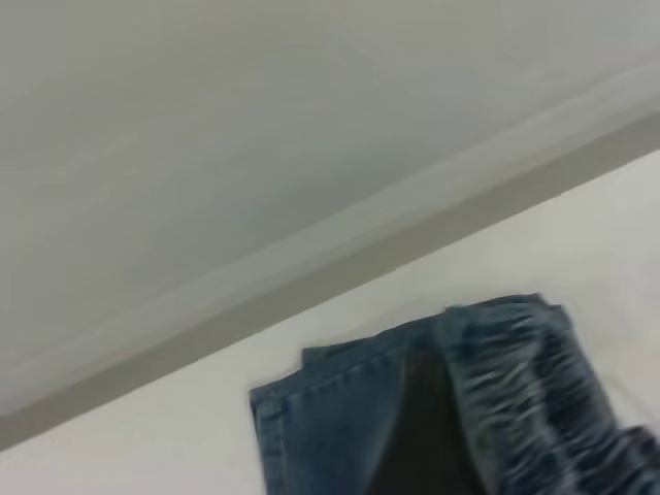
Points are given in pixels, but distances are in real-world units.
The point at (279,361) and the point at (131,460) sit about 0.145 m from each other.
The real-world distance between the point at (122,229) and the point at (27,160) is approximately 0.099 m.
Seen from the camera, the point at (541,118) lies at a depth of 0.579 m.
